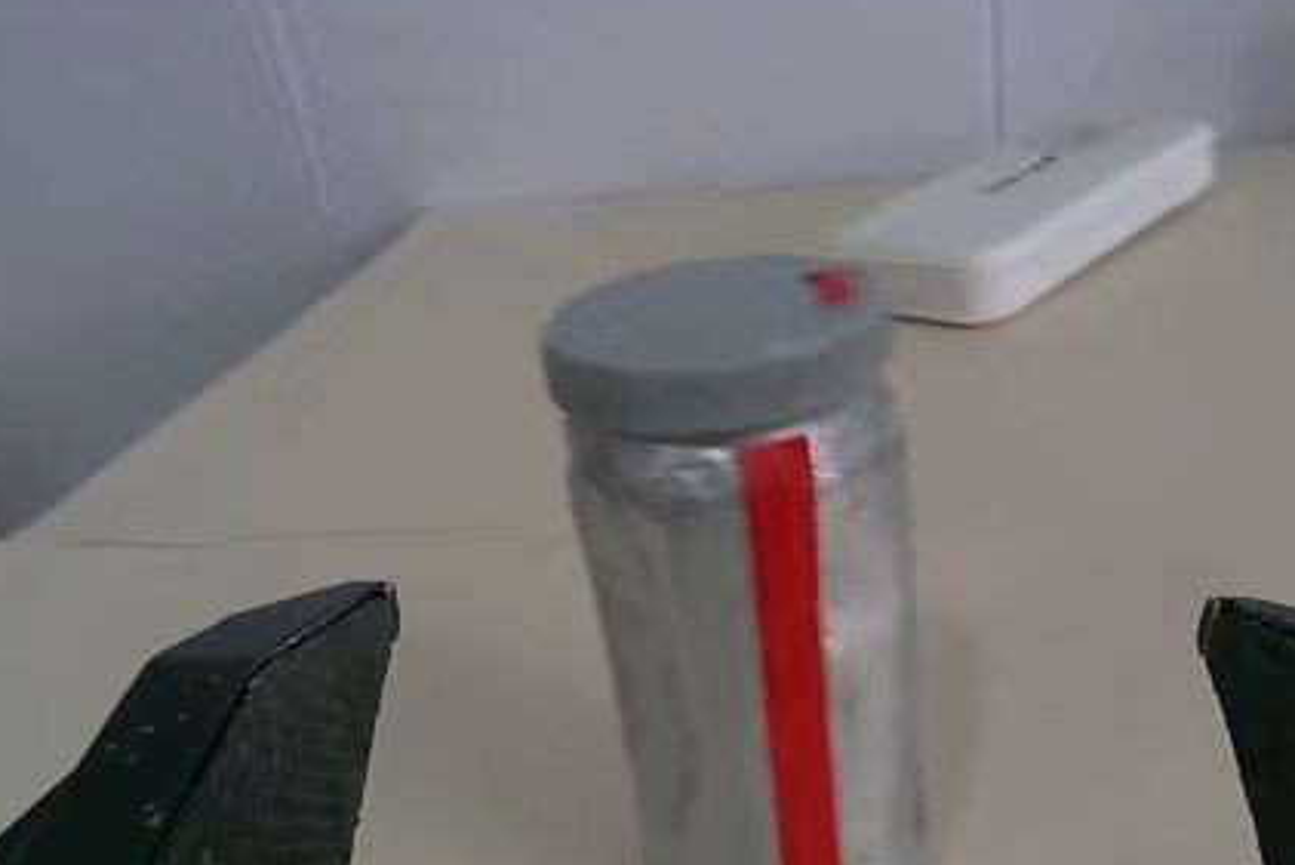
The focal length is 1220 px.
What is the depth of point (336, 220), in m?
0.746
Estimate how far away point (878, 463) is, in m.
0.175
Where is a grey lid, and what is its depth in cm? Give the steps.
Position in the image: (715, 349)
Endpoints: (548, 382), (886, 314)
Span in the image = √((886 − 548)² + (382 − 314)²) = 345 px
Actual span ≈ 4.8 cm
Distance from the camera = focal length × actual span ÷ span in the image = 1220 × 4.8 ÷ 345 = 17.0 cm
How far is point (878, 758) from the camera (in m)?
0.191
